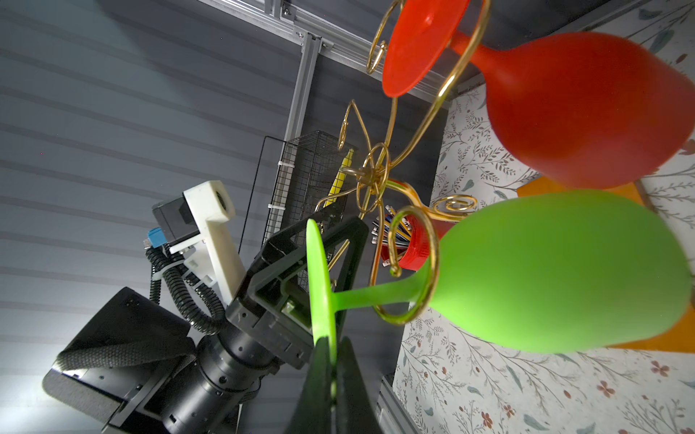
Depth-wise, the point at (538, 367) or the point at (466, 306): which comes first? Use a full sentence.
Between the point at (466, 306) and the point at (538, 367), the nearer to the camera turns out to be the point at (466, 306).
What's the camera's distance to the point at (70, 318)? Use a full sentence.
The point at (70, 318) has a depth from the camera of 454 millimeters.
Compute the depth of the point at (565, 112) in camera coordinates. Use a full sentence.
The photo places the point at (565, 112) at a depth of 140 millimeters.
